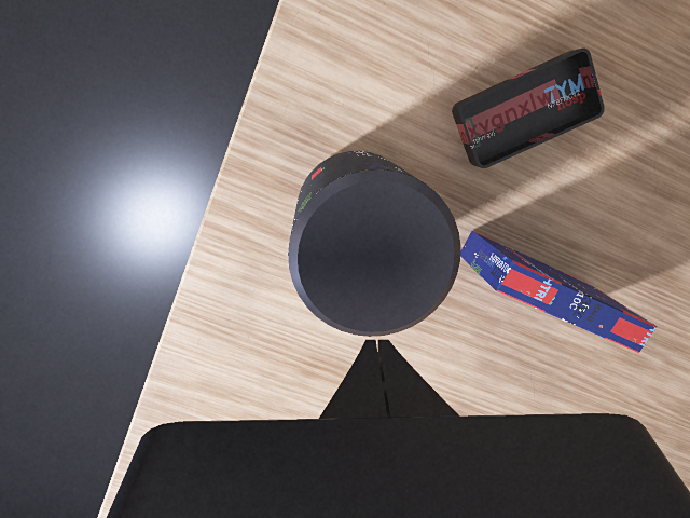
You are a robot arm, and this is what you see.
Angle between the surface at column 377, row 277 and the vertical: 90°
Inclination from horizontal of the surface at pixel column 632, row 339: 0°
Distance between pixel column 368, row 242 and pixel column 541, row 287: 112 millimetres
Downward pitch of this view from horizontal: 73°
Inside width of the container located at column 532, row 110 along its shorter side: 38 millimetres
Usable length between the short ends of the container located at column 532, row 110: 77 millimetres
